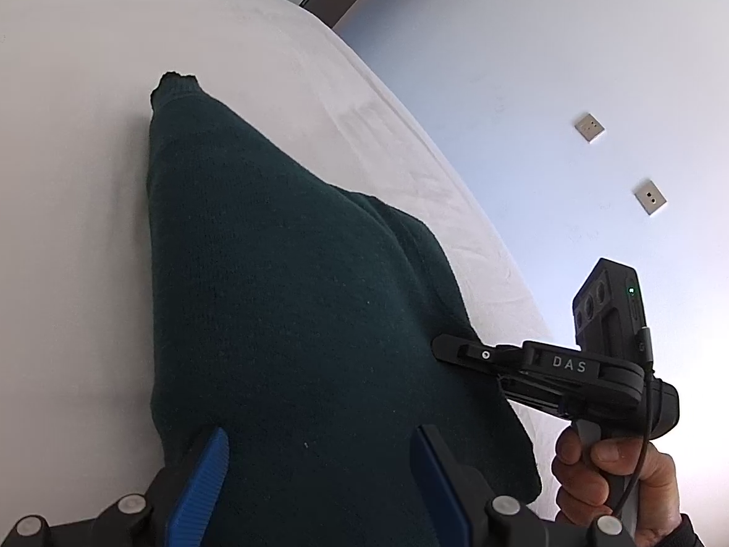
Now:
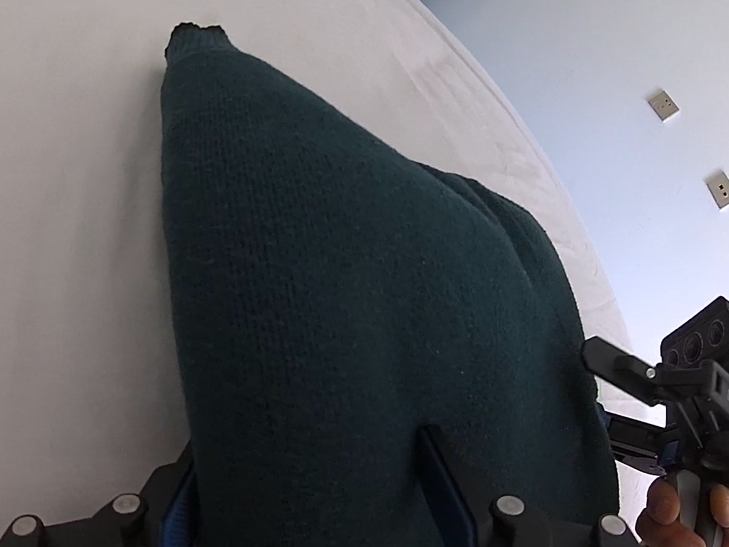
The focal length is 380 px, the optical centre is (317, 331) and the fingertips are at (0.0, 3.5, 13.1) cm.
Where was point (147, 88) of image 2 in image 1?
[130, 130]
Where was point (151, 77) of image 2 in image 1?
[135, 121]
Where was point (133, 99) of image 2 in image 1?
[120, 140]
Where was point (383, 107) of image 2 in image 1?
[307, 147]
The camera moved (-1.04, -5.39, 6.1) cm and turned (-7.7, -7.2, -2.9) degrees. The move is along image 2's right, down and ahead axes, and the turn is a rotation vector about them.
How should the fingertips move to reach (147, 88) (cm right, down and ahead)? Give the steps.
Match in image 1: (130, 130)
Lens distortion: too large to triangulate
Depth by eye ≈ 16.4 cm
Right of the camera ≈ -9.5 cm
Down from the camera ≈ -13.6 cm
From the fingertips = (right, down, depth) - fingertips = (-9.5, -13.6, 16.4) - (0.0, 3.5, 13.1) = (-9.5, -17.1, 3.3) cm
Between the fingers? no
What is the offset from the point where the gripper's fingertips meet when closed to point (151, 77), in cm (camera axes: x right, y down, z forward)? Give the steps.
Match in image 1: (135, 121)
Lens distortion: too large to triangulate
Depth by eye ≈ 16.8 cm
Right of the camera ≈ -9.6 cm
Down from the camera ≈ -14.7 cm
From the fingertips = (right, down, depth) - fingertips = (-9.6, -14.7, 16.8) - (0.0, 3.5, 13.1) = (-9.6, -18.2, 3.7) cm
Between the fingers? no
